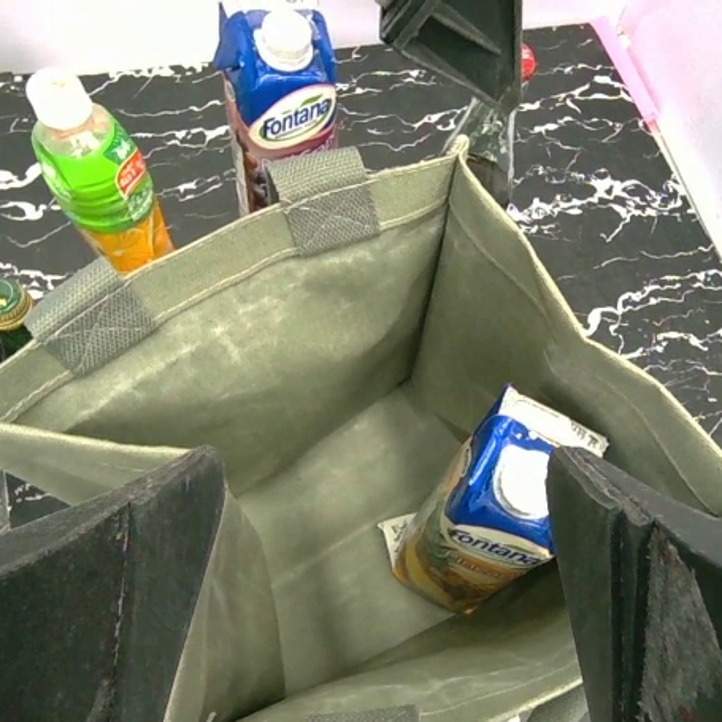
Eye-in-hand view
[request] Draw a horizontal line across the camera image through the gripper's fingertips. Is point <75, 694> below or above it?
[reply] below
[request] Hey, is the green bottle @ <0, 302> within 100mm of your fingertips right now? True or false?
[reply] false
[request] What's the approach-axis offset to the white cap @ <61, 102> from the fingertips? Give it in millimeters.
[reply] 272mm
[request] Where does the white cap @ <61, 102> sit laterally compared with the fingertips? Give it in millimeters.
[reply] left by 193mm
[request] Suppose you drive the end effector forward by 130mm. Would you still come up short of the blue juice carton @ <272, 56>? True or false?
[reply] true
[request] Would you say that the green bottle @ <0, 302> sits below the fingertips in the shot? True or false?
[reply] false
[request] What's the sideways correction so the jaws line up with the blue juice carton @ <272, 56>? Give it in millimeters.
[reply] left by 76mm
